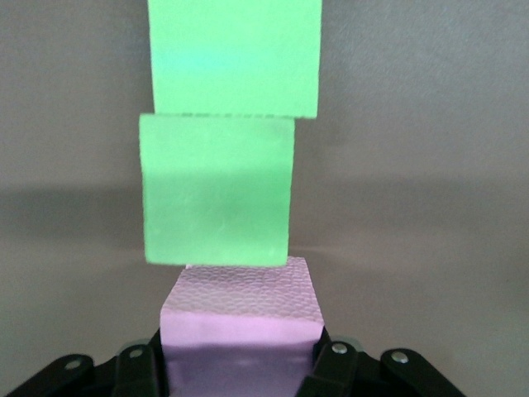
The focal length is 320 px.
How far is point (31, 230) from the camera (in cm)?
18.5
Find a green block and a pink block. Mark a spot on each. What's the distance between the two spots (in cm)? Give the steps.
Green block: pixel (217, 174), depth ≈ 12.6 cm
Pink block: pixel (241, 328), depth ≈ 10.5 cm
Difference across the image ≈ 5.4 cm
Depth difference = 12.6 - 10.5 = 2.1 cm
Total distance = √(difference across the image² + depth difference²) = √(5.4² + 2.1²) = 5.8 cm
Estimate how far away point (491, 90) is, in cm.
17.7
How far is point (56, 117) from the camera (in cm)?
17.1
